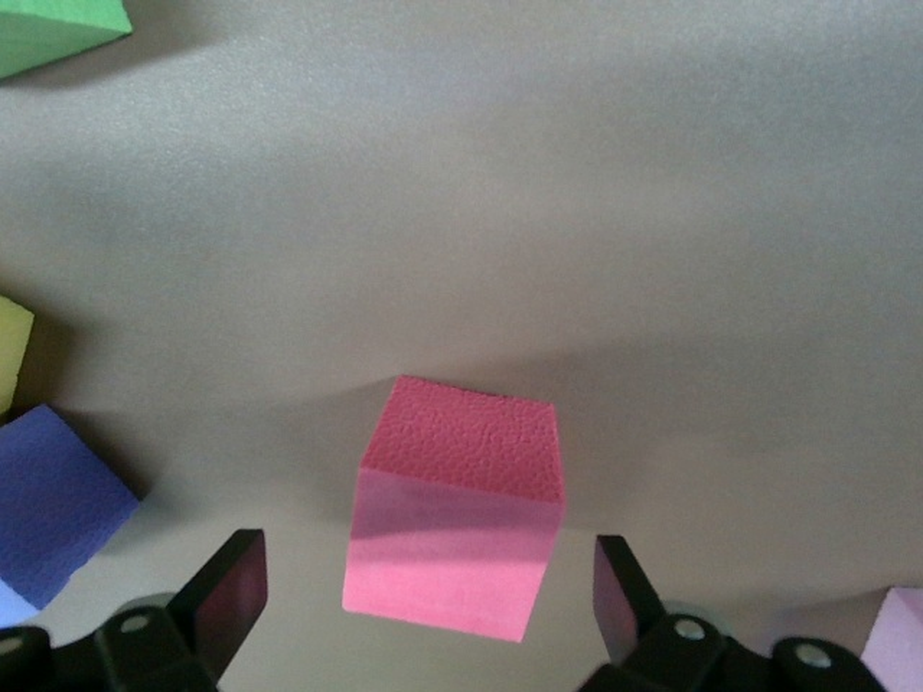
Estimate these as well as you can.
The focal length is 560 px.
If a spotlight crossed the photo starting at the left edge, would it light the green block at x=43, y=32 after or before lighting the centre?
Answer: before
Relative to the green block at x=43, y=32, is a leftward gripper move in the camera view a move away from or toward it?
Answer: toward
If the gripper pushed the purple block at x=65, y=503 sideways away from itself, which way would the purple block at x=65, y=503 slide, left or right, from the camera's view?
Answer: left
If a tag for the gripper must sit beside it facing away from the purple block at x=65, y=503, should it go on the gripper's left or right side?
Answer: right
